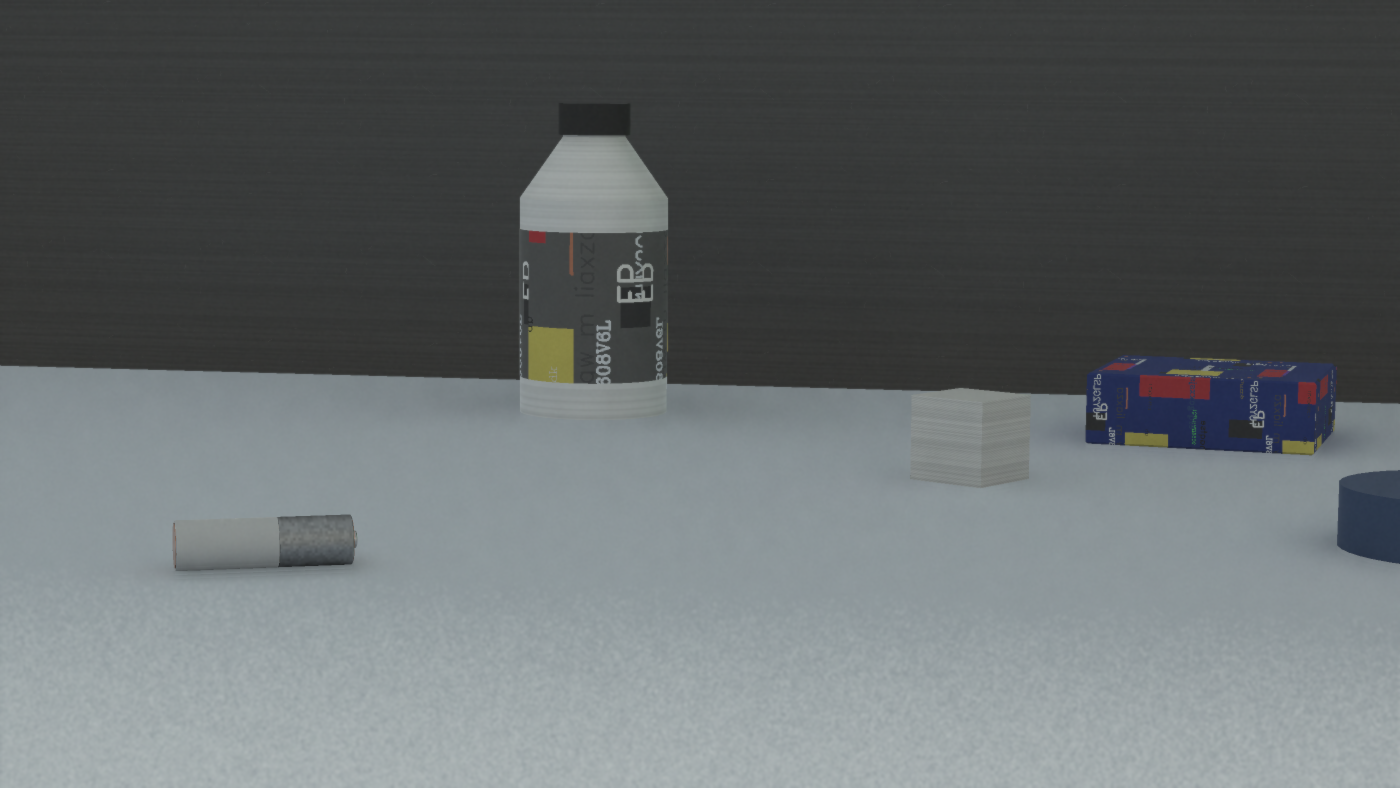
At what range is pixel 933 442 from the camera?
36.26 inches

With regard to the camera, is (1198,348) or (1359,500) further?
(1198,348)

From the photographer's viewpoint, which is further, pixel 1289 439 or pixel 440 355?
pixel 440 355

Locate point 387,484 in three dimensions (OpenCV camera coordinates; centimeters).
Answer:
(-10.7, 3.1, 90.7)

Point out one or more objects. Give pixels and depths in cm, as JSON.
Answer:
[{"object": "bottle", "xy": [593, 275], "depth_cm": 107.8}, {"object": "box", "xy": [1211, 404], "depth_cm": 100.8}]

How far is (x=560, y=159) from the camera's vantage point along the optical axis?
1089 mm

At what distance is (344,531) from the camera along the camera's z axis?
0.749 meters

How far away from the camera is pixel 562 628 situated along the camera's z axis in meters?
0.670

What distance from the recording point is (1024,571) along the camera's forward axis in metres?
0.755

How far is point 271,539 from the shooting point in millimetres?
743

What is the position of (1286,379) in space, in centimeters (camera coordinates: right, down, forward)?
(22.3, -0.6, 100.5)

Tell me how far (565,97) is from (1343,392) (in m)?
0.418

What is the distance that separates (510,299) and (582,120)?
29.5cm

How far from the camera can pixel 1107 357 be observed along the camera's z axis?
132.4cm

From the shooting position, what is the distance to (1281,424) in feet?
3.281

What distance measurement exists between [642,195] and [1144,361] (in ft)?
0.705

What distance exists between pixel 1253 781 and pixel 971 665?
0.374 ft
